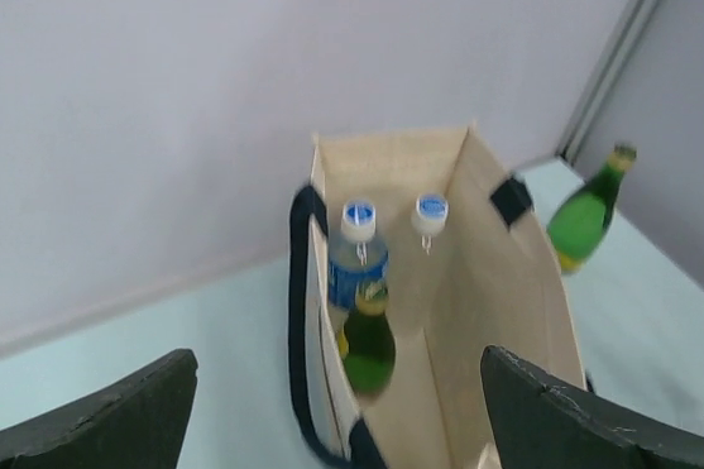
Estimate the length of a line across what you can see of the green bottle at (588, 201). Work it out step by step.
Actual size: about 5.3 cm
Endpoints: (576, 191), (611, 219)
Size in the image = sqrt((611 - 576)^2 + (219 - 191)^2) = 45 px
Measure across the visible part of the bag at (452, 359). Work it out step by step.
Actual size: about 22.3 cm
Endpoints: (289, 372), (576, 350)
Size in the image = sqrt((576 - 289)^2 + (372 - 350)^2) = 288 px
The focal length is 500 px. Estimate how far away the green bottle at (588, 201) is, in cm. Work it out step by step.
Depth = focal length * actual size / size in the image = 500 * 5.3 / 45 = 58.9 cm
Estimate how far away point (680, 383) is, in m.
0.581
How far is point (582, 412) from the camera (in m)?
0.092
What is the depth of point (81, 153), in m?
0.446
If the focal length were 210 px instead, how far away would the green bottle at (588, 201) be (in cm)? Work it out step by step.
Depth = focal length * actual size / size in the image = 210 * 5.3 / 45 = 24.7 cm
